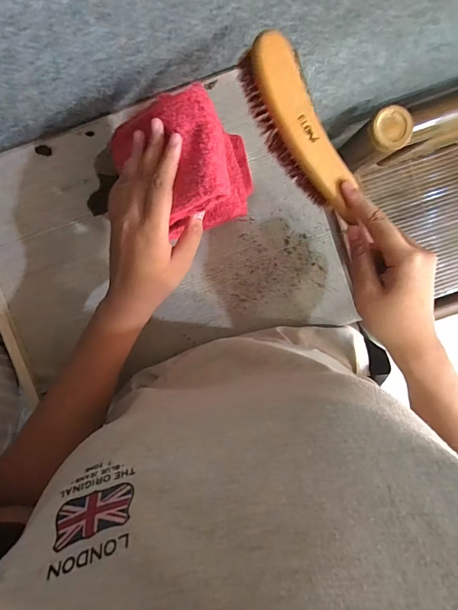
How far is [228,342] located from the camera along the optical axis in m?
0.341

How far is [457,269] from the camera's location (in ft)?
3.326

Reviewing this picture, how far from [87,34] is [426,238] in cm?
96.4

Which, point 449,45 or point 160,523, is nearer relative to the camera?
point 160,523

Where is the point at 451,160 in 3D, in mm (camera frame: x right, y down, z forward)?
(555, -360, 962)

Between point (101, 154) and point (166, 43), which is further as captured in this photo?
point (101, 154)

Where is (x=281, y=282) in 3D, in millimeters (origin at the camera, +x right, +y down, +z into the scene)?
(59, -24, 429)

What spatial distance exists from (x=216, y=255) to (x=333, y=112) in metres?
0.418

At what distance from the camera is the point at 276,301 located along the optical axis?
16.99 inches

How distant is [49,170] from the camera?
16.43 inches

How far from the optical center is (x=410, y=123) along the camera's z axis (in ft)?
2.090

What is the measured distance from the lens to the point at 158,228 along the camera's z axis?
0.325 meters

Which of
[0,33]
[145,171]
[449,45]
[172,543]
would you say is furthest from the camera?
[449,45]

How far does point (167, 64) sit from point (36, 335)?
31.0 cm

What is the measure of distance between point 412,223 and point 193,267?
811 mm

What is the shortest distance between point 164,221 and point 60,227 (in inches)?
6.37

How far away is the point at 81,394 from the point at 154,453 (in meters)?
0.155

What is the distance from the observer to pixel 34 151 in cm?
41.4

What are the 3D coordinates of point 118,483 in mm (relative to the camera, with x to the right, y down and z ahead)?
(-61, 98, 211)

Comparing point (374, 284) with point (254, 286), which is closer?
point (374, 284)

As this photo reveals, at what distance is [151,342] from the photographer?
0.431m

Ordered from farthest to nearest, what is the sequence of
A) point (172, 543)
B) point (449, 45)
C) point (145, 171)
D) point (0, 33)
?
1. point (449, 45)
2. point (145, 171)
3. point (0, 33)
4. point (172, 543)

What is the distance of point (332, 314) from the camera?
43.0 cm
